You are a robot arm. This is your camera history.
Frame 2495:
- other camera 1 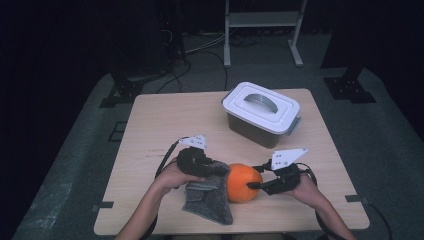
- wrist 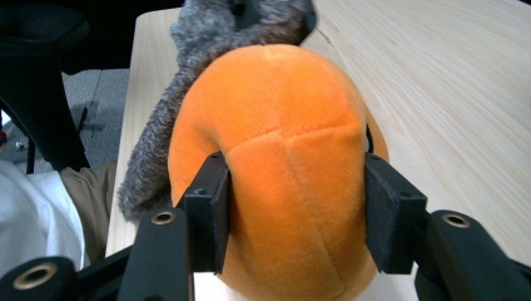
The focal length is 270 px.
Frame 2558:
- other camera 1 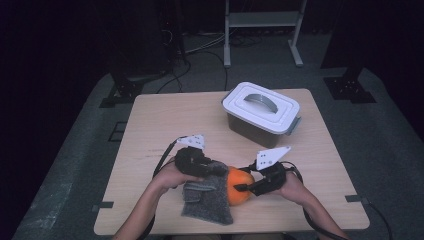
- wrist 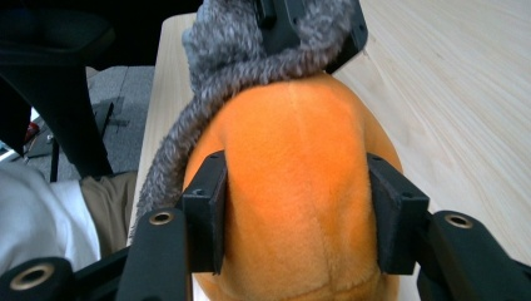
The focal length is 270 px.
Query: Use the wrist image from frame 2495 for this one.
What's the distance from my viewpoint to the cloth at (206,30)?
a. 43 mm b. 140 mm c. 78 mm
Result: b. 140 mm
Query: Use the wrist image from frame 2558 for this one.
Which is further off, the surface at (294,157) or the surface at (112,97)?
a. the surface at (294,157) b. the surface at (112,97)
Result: b. the surface at (112,97)
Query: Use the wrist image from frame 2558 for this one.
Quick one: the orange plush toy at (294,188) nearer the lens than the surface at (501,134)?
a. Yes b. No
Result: a. Yes
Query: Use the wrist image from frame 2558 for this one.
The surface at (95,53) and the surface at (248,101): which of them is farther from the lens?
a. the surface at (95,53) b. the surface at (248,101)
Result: a. the surface at (95,53)
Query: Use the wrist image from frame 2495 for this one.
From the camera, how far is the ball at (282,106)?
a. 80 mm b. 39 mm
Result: a. 80 mm
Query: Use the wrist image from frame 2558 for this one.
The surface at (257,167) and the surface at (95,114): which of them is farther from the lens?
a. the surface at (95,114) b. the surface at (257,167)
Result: a. the surface at (95,114)
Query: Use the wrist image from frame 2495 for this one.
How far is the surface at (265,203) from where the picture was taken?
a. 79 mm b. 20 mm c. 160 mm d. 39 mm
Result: a. 79 mm
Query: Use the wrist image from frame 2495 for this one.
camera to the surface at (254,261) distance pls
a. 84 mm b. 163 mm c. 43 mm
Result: a. 84 mm
